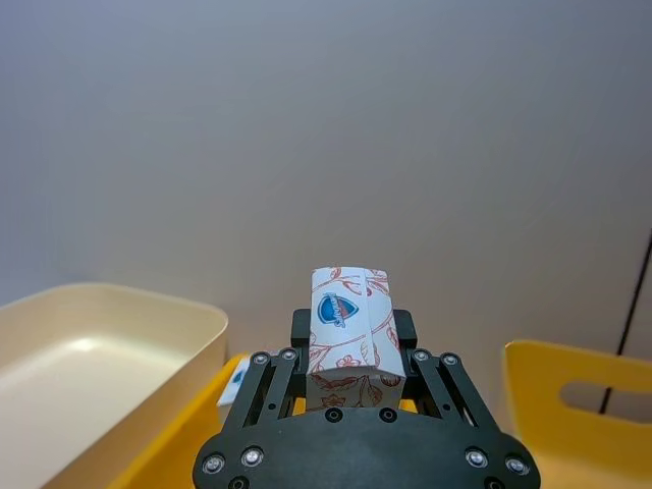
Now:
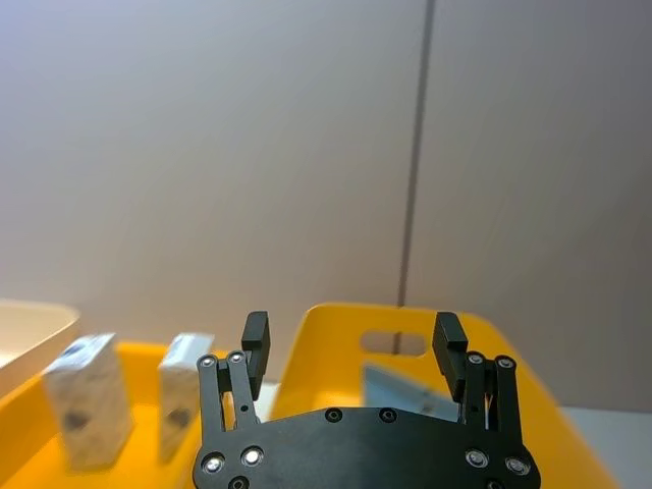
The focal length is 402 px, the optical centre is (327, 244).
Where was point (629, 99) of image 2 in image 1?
out of view
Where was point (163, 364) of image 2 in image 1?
hidden
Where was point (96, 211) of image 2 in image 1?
[254, 209]
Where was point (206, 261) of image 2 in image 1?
hidden
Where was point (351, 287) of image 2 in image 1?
[554, 324]
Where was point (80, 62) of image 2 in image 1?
[252, 43]
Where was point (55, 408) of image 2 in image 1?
hidden
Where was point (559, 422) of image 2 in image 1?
out of view
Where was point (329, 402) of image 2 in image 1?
hidden
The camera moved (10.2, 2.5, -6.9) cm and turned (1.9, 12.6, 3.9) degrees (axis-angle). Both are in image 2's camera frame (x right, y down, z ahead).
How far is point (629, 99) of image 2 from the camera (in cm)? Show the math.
In image 1: out of view, so can't triangulate
Depth ≈ 40.9 cm
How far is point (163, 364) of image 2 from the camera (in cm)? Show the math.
In image 1: hidden, so can't triangulate
Depth ≈ 34.0 cm
